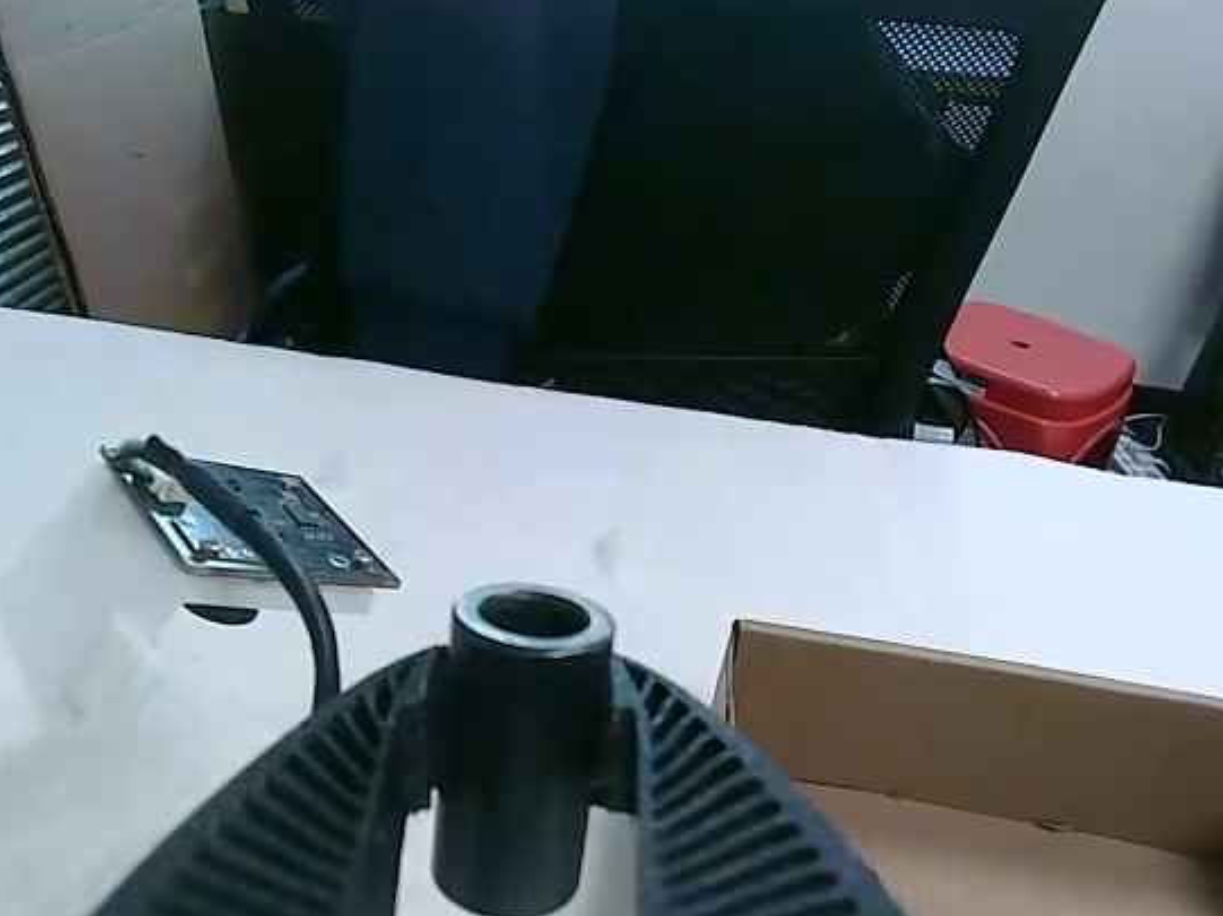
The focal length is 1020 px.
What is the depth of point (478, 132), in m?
0.512
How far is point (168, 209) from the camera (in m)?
1.510
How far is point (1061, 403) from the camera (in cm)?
178.6
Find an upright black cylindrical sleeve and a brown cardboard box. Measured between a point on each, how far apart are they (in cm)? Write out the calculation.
Upright black cylindrical sleeve: at (527, 770), depth ≈ 12.6 cm
Brown cardboard box: at (989, 715), depth ≈ 26.1 cm
Difference across the image ≈ 11.5 cm
Depth difference = 26.1 − 12.6 = 13.5 cm
Distance = √(difference across the image² + depth difference²) = √(11.5² + 13.5²) = 17.7 cm
